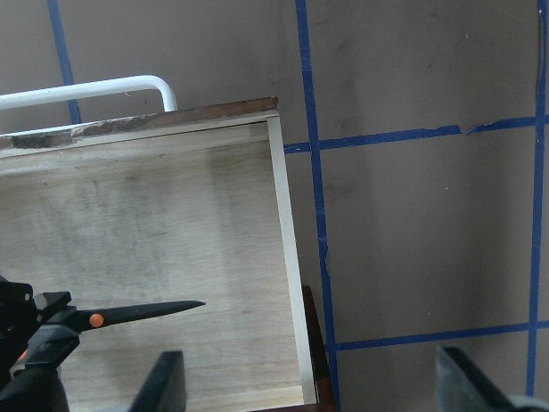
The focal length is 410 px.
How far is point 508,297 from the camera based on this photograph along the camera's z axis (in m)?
0.475

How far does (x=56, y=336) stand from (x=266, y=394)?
180mm

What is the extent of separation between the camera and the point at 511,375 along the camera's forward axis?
1.637ft

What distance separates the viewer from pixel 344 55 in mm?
416

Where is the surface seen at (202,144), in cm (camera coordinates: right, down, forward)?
(-5.4, -4.7, 31.3)

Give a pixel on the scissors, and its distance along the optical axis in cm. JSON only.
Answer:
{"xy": [136, 313], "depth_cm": 30.5}

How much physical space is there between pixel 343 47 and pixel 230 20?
117 mm

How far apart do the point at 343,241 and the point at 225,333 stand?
0.572ft

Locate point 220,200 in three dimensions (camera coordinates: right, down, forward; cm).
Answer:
(-4.5, -0.5, 34.3)

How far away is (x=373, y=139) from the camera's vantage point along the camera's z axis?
1.427ft

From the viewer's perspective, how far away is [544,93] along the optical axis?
0.422 meters

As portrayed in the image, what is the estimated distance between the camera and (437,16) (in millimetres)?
406

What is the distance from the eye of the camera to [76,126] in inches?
11.47

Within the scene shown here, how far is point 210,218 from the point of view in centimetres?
34.5

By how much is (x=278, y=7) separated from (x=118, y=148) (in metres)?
0.220

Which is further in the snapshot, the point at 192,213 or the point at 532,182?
the point at 532,182

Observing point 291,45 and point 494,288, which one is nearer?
point 291,45
